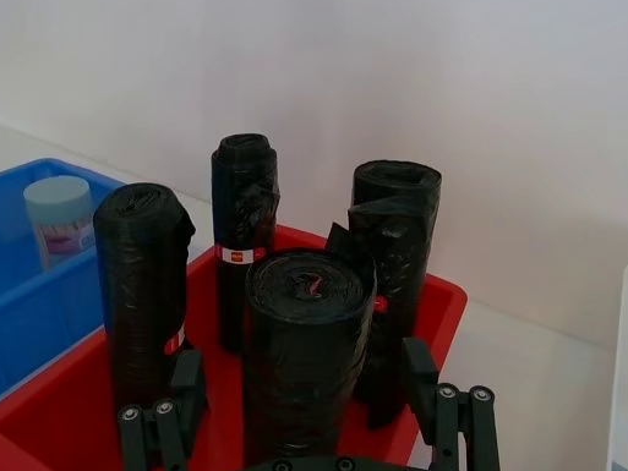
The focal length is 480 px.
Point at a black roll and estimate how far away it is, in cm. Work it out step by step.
Pixel: (142, 225)
Opposite edges: (103, 299), (186, 290)
Size in the image = √((186 - 103)² + (299 - 290)²) = 83 px
Real size ≈ 3.8 cm
Distance = focal length · real size / size in the image = 480 · 3.8 / 83 = 22.0 cm
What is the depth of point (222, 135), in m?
0.515
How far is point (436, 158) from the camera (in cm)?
40.3
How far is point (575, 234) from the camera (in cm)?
36.8
